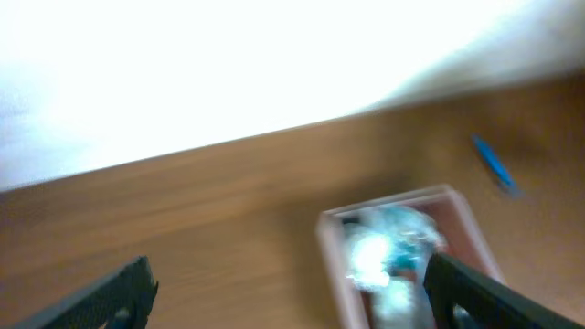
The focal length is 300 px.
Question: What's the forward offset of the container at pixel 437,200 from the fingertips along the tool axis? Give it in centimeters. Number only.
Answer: 32

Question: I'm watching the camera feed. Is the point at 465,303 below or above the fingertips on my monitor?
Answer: Below

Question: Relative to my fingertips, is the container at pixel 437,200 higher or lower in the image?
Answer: Higher

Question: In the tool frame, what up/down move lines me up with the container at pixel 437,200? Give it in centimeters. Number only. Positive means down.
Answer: 18

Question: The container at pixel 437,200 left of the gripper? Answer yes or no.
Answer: No

